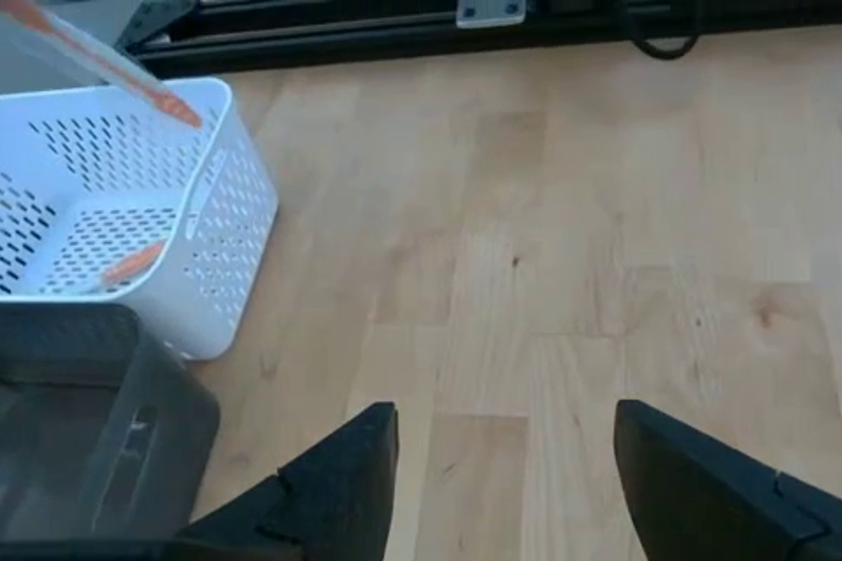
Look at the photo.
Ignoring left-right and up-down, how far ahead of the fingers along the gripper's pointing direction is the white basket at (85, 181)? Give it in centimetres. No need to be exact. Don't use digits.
thirty-one centimetres
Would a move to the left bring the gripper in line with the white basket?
yes
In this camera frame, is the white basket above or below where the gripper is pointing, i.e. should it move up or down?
up
